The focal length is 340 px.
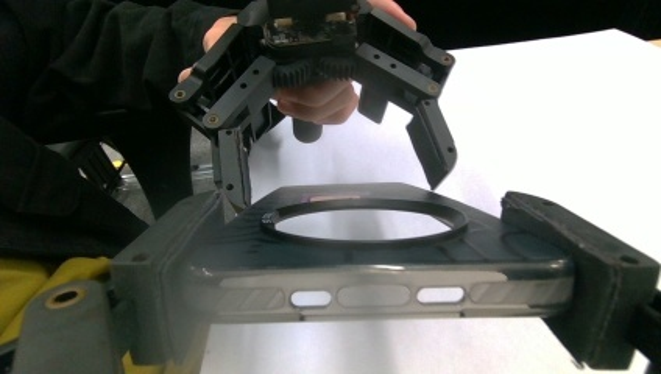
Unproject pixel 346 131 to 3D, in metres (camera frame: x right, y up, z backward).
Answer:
(0.018, 0.057, -0.356)

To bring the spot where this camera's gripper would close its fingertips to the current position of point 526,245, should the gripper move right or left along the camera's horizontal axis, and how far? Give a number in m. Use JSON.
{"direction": "right", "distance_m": 0.037}

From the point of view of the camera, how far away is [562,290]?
0.070 m

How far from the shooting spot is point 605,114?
1.092 ft

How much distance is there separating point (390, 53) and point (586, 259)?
152 mm

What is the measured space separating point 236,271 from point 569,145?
33.9 cm

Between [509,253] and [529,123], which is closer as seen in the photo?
[509,253]

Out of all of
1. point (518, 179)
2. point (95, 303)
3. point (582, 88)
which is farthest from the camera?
point (582, 88)

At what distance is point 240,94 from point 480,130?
0.261 metres

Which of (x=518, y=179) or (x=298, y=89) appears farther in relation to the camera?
(x=518, y=179)

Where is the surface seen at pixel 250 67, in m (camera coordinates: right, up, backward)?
(-0.040, 0.059, -0.168)

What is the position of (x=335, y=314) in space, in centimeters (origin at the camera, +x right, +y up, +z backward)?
(0.1, -2.6, -6.9)

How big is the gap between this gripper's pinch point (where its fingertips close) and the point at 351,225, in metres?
0.152

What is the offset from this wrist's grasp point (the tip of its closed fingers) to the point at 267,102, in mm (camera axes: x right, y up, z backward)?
(-43, 52, -72)

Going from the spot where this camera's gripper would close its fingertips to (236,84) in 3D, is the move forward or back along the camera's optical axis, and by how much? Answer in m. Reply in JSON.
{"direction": "forward", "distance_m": 0.051}

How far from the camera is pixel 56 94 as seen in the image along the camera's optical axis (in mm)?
323

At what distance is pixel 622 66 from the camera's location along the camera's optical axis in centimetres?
39.7

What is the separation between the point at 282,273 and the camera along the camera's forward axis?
2.68 inches

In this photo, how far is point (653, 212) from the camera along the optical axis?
9.50 inches

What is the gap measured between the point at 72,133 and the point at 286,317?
0.399 metres

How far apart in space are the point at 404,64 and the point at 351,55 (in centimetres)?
3.3

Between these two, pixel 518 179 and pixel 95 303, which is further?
pixel 518 179

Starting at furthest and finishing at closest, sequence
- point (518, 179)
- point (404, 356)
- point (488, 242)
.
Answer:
1. point (518, 179)
2. point (404, 356)
3. point (488, 242)

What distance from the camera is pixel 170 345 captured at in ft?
0.222

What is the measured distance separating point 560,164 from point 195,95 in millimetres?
292

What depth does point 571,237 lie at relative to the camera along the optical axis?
0.244ft

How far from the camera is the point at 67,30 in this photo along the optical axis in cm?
31.7
